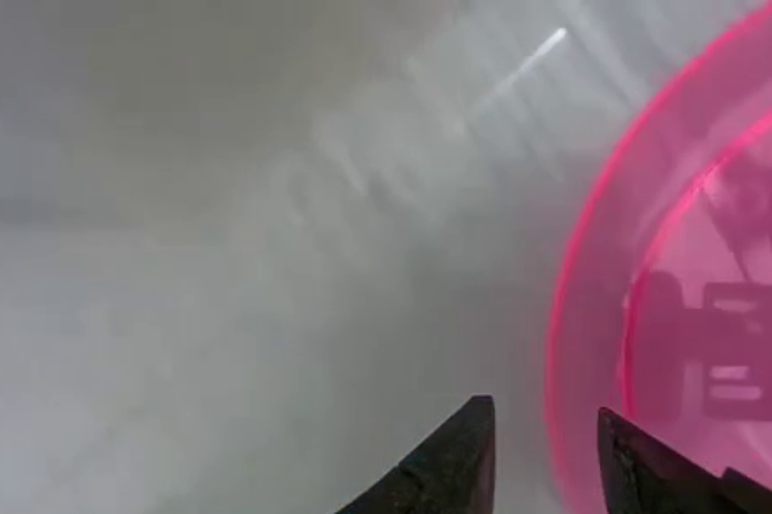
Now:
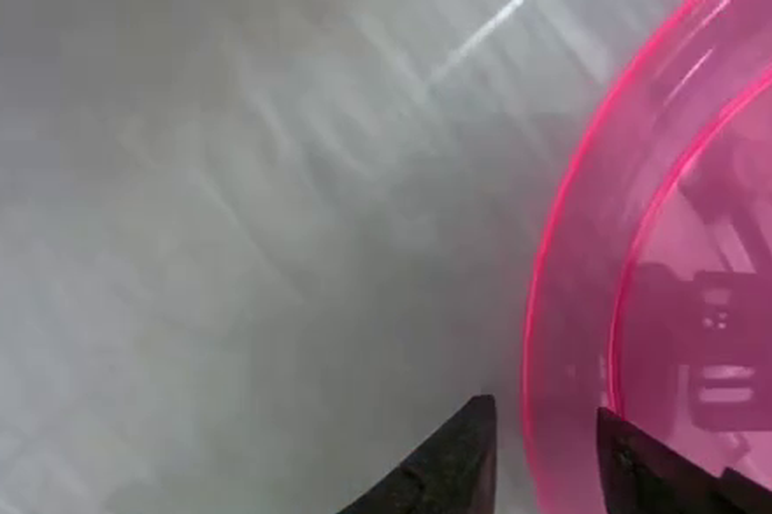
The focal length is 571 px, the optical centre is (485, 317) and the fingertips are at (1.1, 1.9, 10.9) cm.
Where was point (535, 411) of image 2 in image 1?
[557, 408]
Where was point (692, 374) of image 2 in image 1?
[704, 371]
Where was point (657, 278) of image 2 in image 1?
[664, 284]
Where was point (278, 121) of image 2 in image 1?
[344, 156]
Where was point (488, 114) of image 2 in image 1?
[518, 149]
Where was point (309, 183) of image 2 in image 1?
[370, 209]
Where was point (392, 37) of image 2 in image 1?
[437, 84]
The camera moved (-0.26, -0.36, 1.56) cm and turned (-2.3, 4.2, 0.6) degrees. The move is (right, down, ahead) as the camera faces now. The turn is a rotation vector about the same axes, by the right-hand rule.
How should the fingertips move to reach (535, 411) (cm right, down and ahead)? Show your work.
Same point in image 1: (557, 408)
Lens distortion: small
Corrected for the turn = (557, 408) rotated by (2.3, -4.2, -0.6) degrees = (515, 384)
Parallax in y = 384 - 411 = -27 px
Pixels from centre = 384 - 317 = 67 px
Depth = (focal length * move down - pixels from centre * move ahead) / parallax = (571 * (-0.36) - 67 * 1.56) / (-27) = (-205.56 - 104.52) / (-27) = -310.08 / (-27) = 11.5 cm
Right of the camera = (x - centre x) * depth / focal length = (535 - 485) * 11.5 / 571 = 1.0 cm
Down from the camera = (y - centre y) * depth / focal length = (411 - 317) * 11.5 / 571 = 1.9 cm
From the fingertips = (right, down, depth) - fingertips = (1.0, 1.9, 11.5) - (1.1, 1.9, 10.9) = (-0.1, 0.0, 0.6) cm
Between the fingers? maybe
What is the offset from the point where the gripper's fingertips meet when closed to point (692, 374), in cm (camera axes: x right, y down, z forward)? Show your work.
Same point in image 1: (704, 371)
Lens distortion: small
Corrected for the turn = (704, 371) rotated by (2.3, -4.2, -0.6) degrees = (657, 345)
Parallax in x = 657 - 692 = -35 px
Pixels from centre = 657 - 485 = 172 px
Depth = (focal length * move right - pixels from centre * move ahead) / parallax = (571 * (-0.26) - 172 * 1.56) / (-35) = (-148.46 - 268.32) / (-35) = -416.78 / (-35) = 11.9 cm
Right of the camera = (x - centre x) * depth / focal length = (692 - 485) * 11.9 / 571 = 4.3 cm
Down from the camera = (y - centre y) * depth / focal length = (374 - 317) * 11.9 / 571 = 1.2 cm
From the fingertips = (right, down, depth) - fingertips = (4.3, 1.2, 11.9) - (1.1, 1.9, 10.9) = (3.2, -0.7, 1.0) cm
Between the fingers? maybe
